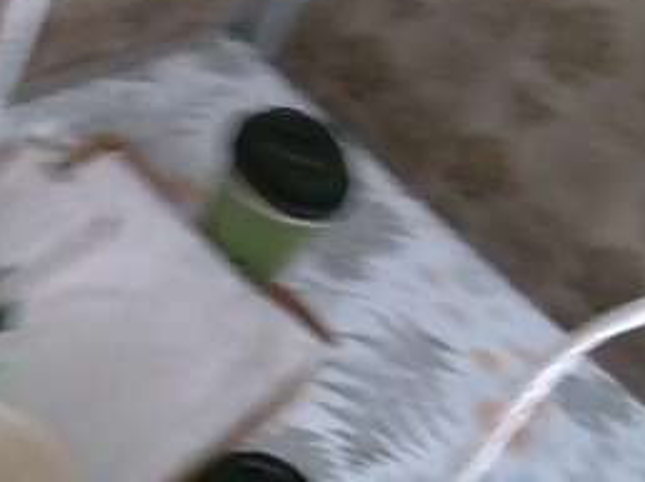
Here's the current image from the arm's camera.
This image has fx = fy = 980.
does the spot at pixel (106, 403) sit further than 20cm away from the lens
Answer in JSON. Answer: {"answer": true}
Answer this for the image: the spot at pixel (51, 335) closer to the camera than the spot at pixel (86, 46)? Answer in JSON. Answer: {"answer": true}
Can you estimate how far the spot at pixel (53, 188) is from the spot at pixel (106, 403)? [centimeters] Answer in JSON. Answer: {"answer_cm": 17.4}
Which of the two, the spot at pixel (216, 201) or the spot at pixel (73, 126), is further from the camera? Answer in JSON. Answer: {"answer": "spot at pixel (73, 126)"}
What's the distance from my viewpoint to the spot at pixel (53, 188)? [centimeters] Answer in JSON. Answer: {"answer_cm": 37.0}
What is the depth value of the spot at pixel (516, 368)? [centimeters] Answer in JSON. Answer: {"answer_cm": 75.0}
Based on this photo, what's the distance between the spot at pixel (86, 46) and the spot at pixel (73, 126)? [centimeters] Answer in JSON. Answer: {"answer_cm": 10.9}
